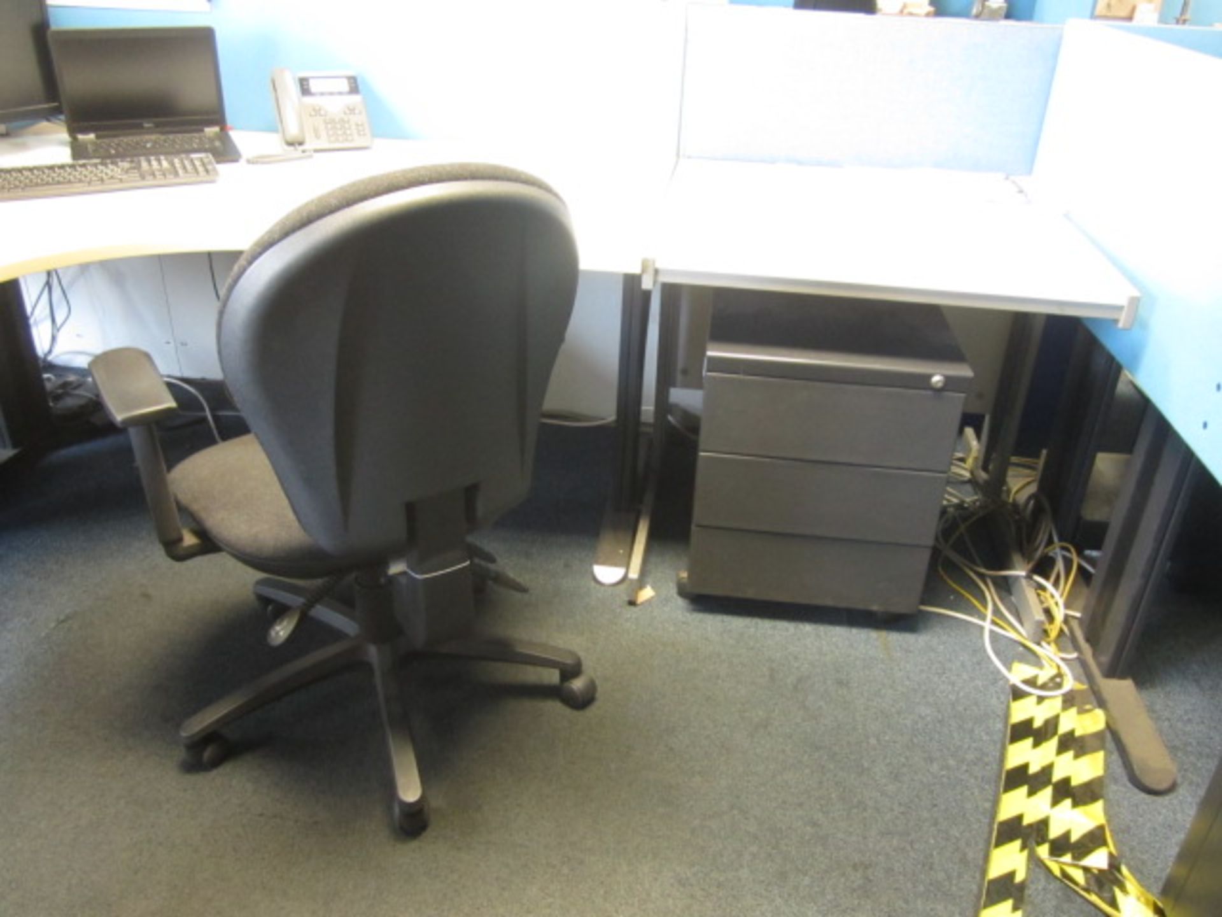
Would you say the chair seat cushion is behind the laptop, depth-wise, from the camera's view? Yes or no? no
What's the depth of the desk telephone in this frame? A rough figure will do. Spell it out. two hundred ninety-six centimetres
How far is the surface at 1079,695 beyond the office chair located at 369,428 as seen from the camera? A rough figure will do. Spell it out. fifty-seven centimetres
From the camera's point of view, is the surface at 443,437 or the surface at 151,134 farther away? the surface at 151,134
